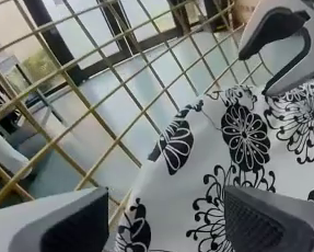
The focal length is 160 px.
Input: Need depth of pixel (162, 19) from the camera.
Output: 1.89 m.
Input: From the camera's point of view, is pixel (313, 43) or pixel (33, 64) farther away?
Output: Pixel (33, 64).
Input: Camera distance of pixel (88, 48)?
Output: 1.89 m.
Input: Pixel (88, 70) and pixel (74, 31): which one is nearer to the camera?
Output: Pixel (74, 31).
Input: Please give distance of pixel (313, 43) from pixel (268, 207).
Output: 0.16 m.
